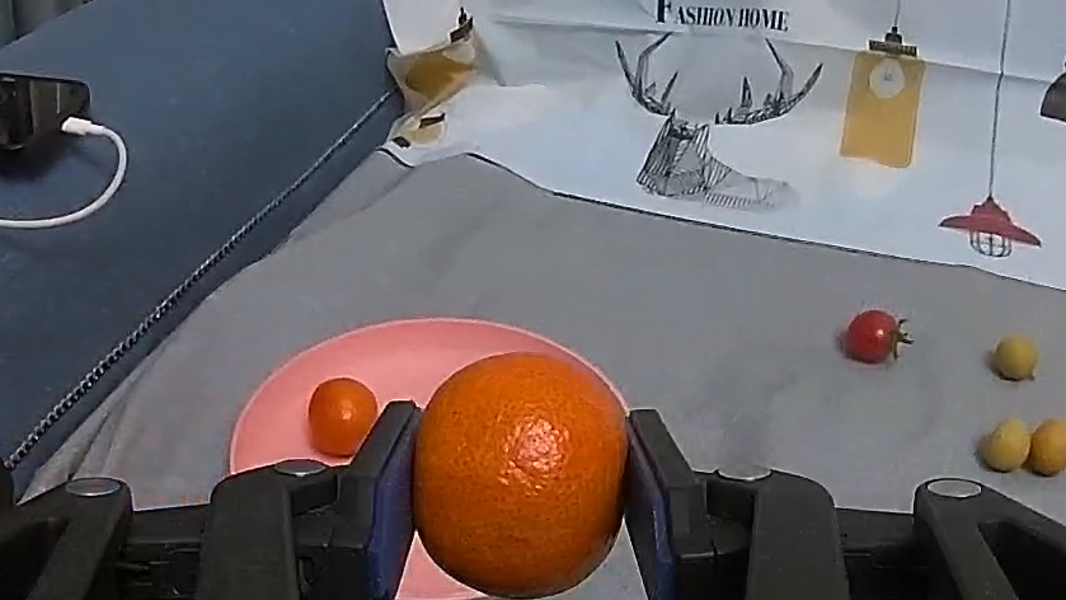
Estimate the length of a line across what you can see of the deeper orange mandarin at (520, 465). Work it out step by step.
True size: about 3.4 cm
Opposite edges: (520, 352), (520, 598)
Size in the image = 598 - 352 = 246 px
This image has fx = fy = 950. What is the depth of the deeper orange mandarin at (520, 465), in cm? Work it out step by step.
Distance = focal length * true size / size in the image = 950 * 3.4 / 246 = 13.1 cm
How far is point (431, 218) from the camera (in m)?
0.672
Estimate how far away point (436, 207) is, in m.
0.682
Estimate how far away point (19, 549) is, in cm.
7.8
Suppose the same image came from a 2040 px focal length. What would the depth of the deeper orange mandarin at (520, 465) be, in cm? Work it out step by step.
Distance = focal length * true size / size in the image = 2040 * 3.4 / 246 = 28.2 cm
